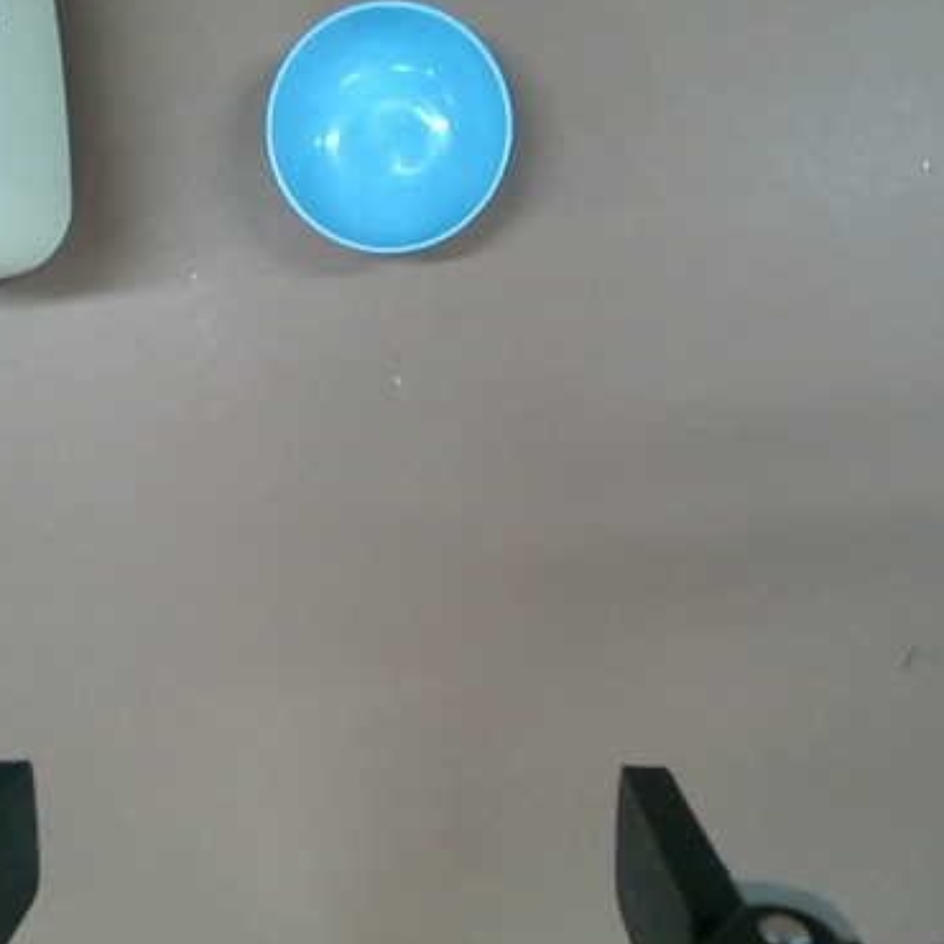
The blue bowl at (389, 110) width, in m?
0.138 meters
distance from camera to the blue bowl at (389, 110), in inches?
22.6 inches
